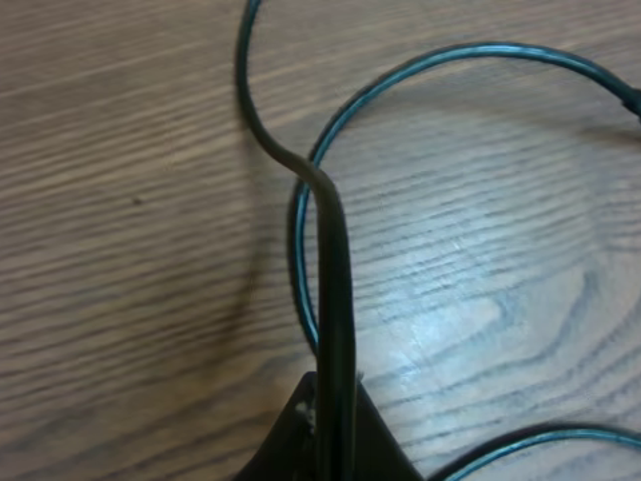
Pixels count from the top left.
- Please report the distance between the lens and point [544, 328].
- 6.1 inches.
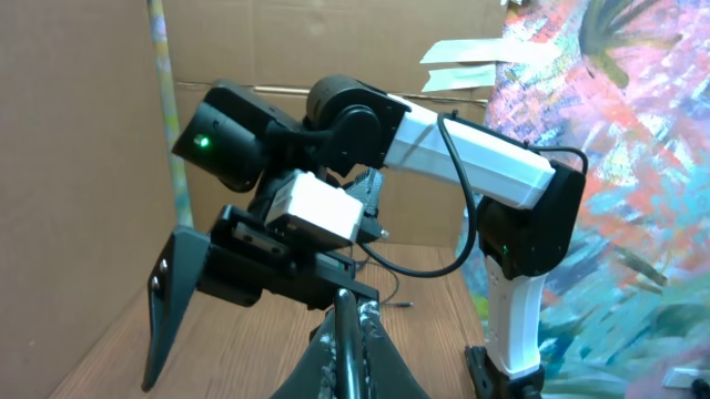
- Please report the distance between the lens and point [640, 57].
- 33.4 inches.
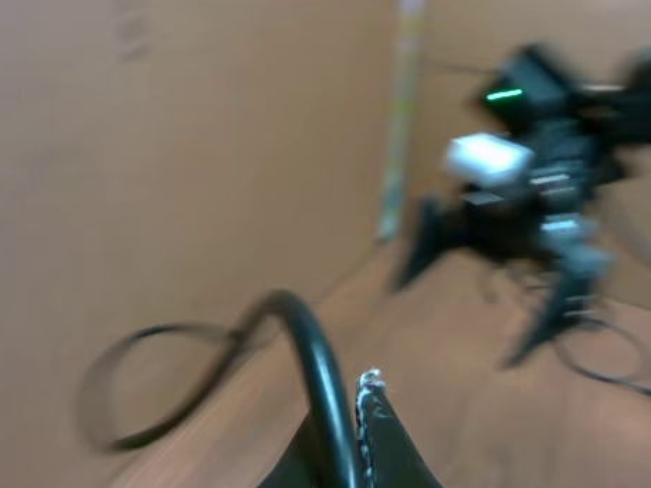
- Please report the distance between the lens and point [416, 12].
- 38.8 inches.
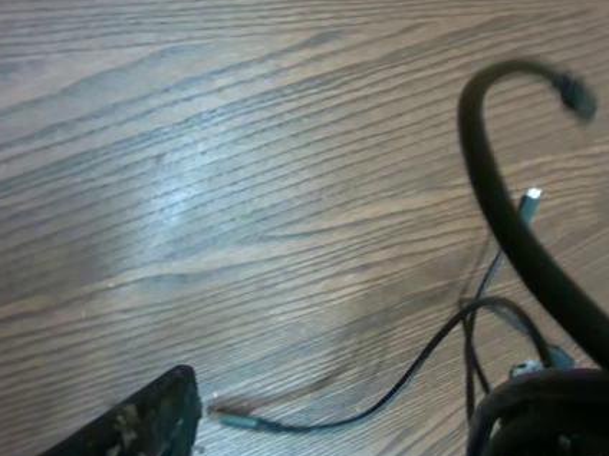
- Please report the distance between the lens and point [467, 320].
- 13.8 inches.
